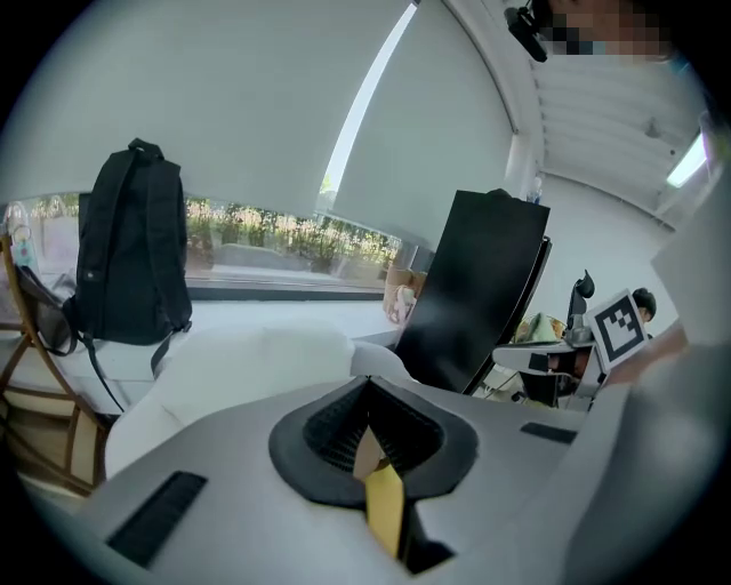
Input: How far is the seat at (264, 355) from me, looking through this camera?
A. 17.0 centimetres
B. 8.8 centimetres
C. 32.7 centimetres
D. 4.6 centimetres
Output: C. 32.7 centimetres
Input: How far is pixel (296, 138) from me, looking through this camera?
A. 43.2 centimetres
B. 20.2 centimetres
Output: A. 43.2 centimetres
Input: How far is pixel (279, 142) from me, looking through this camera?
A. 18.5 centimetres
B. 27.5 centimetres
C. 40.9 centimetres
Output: C. 40.9 centimetres
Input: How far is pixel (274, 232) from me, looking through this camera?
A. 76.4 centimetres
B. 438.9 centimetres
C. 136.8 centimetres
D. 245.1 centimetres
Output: A. 76.4 centimetres
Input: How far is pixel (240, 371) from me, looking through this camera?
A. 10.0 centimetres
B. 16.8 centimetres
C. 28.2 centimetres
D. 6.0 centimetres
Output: C. 28.2 centimetres
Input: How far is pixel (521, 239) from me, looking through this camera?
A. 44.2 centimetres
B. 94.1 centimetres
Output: A. 44.2 centimetres
